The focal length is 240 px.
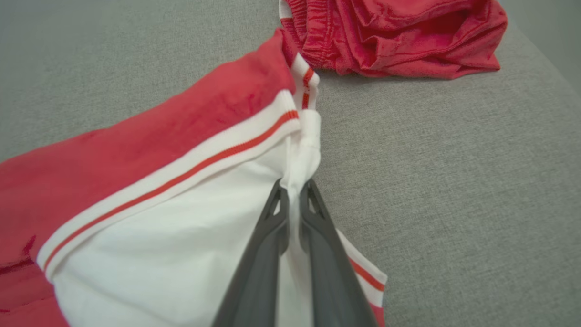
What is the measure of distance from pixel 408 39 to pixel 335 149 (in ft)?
0.300

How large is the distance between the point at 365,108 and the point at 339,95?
21 millimetres

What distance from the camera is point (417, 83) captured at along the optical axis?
182 millimetres

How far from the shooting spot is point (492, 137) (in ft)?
0.533

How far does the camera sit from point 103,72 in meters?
0.198

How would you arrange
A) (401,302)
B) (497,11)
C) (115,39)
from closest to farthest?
1. (401,302)
2. (497,11)
3. (115,39)

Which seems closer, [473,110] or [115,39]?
[473,110]

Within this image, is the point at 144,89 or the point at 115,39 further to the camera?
the point at 115,39

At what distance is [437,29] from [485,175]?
107mm

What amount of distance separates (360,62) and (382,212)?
0.097 meters

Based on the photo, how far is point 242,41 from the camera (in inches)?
8.12

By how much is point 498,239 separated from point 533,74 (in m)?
0.148

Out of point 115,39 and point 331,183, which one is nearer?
point 331,183

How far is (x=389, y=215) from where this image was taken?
143 millimetres

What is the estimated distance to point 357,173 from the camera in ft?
0.504

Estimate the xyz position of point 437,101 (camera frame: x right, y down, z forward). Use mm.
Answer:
(109, -46, 175)

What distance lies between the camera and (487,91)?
0.179 meters

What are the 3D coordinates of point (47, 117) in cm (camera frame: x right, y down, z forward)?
(-19.8, -3.8, 17.9)

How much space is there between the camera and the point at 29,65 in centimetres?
21.1

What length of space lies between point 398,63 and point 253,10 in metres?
0.149

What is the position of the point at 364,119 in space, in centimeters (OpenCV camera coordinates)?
(5.2, -3.2, 16.9)

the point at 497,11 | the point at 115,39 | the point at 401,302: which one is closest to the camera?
the point at 401,302

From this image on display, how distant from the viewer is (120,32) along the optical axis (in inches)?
8.78
